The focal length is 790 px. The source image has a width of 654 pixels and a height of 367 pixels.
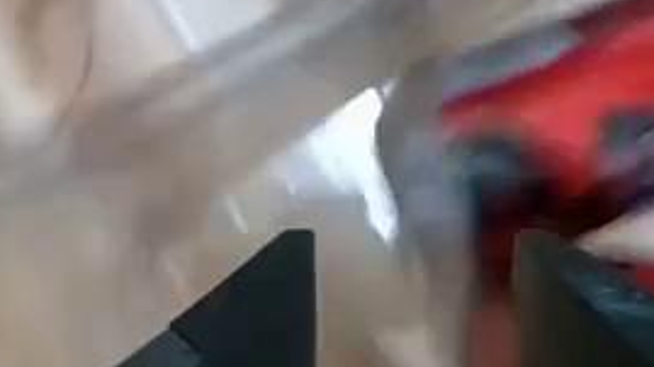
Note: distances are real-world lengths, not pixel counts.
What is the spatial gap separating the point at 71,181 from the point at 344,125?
3.87 inches

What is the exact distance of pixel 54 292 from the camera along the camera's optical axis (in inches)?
10.88

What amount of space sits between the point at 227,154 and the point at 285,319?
204 millimetres

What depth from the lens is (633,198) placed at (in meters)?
0.22

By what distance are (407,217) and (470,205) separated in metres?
0.06

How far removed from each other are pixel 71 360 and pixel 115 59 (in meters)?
0.11

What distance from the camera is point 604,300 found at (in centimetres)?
8.2

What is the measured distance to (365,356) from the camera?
27.4 centimetres

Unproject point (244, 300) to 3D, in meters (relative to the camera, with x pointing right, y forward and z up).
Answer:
(-0.008, 0.082, -0.012)

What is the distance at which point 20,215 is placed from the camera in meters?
0.28

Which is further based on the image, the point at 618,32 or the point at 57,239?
the point at 57,239

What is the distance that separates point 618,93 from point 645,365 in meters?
0.15

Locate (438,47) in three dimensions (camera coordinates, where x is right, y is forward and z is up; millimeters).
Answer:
(41, 282, 50)

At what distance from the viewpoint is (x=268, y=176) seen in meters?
0.28

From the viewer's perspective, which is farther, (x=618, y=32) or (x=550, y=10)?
(x=550, y=10)

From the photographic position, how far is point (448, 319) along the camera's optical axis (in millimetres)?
275

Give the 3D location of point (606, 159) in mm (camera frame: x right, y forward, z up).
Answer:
(75, 209, 7)

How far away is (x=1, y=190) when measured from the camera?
279mm

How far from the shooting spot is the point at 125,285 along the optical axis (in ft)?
0.91
